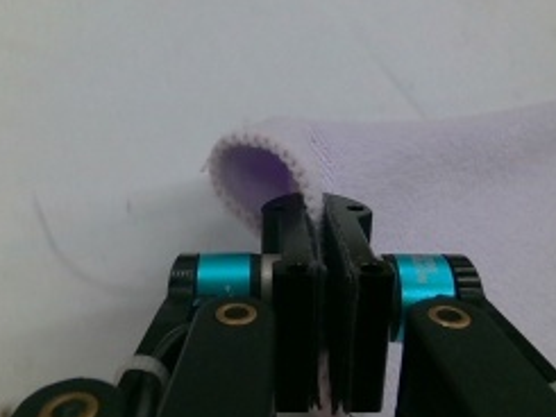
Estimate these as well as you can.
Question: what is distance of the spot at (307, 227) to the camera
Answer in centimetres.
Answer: 9.6

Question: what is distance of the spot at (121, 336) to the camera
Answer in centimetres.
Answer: 11.5

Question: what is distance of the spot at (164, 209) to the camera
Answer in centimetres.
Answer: 13.9

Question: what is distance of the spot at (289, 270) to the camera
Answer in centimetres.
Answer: 8.0

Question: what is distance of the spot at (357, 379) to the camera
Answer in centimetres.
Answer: 8.1

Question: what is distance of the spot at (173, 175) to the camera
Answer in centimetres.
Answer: 14.8

